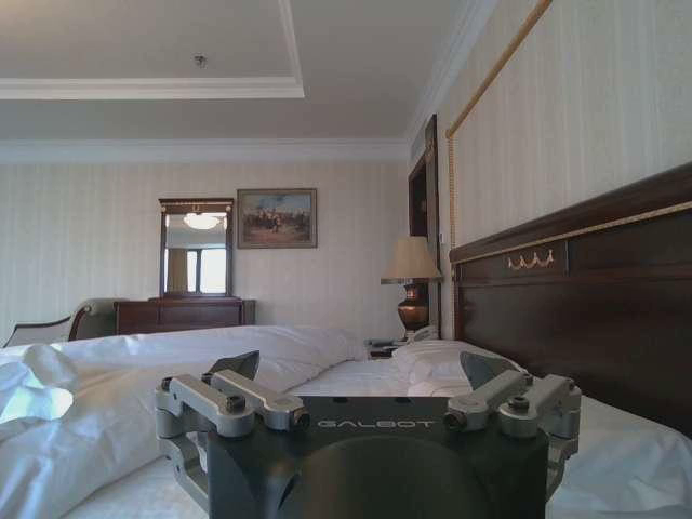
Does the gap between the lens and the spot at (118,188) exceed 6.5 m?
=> No.
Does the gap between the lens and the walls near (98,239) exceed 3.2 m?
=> Yes.
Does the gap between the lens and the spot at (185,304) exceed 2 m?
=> Yes.
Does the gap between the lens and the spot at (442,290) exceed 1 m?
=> Yes.
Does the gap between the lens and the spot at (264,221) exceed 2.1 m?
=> Yes.
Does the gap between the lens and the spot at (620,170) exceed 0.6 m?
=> Yes.
